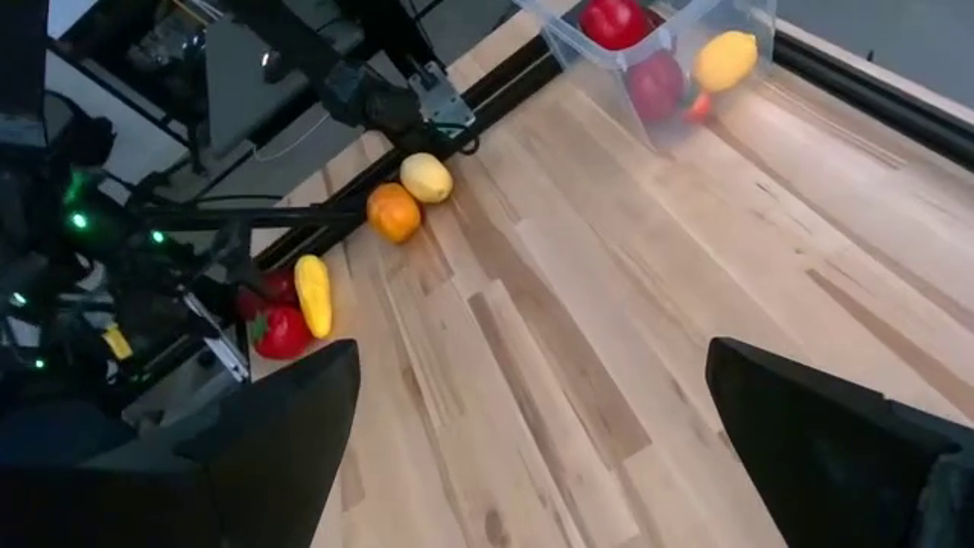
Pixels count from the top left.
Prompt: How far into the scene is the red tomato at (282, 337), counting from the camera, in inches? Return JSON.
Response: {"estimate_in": 23.6}

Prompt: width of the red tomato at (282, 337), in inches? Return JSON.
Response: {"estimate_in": 2.7}

